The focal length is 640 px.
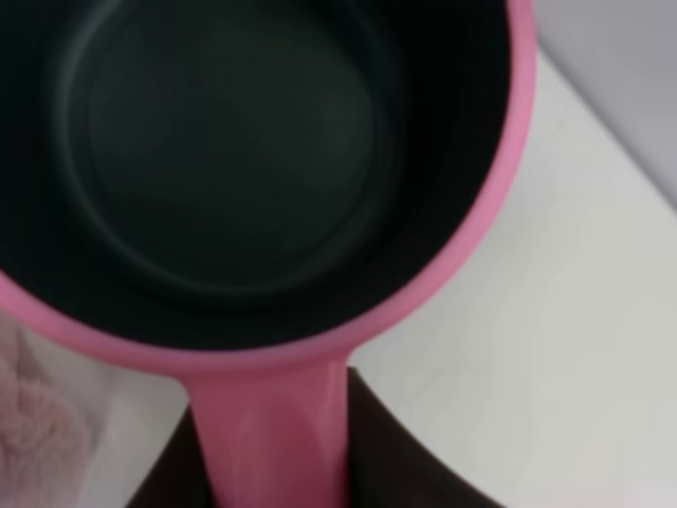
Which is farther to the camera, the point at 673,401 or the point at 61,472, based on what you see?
the point at 673,401

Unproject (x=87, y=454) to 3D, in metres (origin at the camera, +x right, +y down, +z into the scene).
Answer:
(-0.061, 0.048, 0.156)

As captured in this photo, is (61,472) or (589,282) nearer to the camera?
(61,472)

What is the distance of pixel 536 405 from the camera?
0.578ft

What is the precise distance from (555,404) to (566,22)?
110mm

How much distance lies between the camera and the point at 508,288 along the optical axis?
18.4 centimetres

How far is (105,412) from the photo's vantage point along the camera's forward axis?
15.9cm

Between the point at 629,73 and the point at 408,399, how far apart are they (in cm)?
11.5

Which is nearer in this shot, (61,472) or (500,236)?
(61,472)

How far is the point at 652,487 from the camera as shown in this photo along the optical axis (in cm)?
17.5

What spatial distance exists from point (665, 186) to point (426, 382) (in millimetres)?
96

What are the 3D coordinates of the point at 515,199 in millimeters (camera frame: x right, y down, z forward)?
(53, -17, 190)

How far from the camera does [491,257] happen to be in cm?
18.5

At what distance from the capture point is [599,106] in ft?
0.640

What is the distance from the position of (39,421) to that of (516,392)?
0.404 feet

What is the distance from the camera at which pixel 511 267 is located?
185mm

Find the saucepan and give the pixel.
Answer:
(266, 212)

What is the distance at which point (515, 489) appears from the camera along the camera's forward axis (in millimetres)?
170
